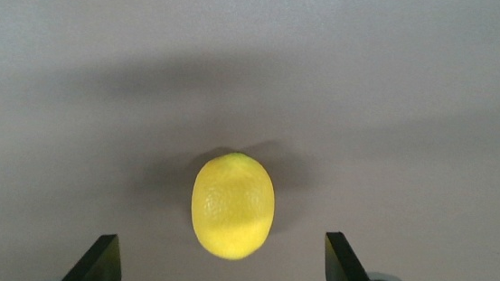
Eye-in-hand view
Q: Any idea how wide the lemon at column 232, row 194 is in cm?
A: Approximately 6.1 centimetres.
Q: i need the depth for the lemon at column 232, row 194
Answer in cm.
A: Approximately 24.6 centimetres.
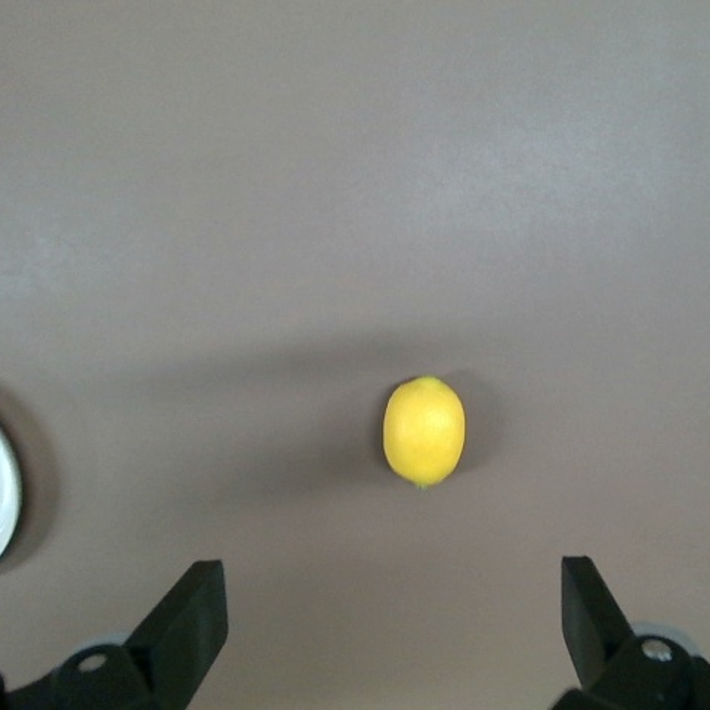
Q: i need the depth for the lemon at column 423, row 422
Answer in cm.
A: Approximately 42.6 centimetres.
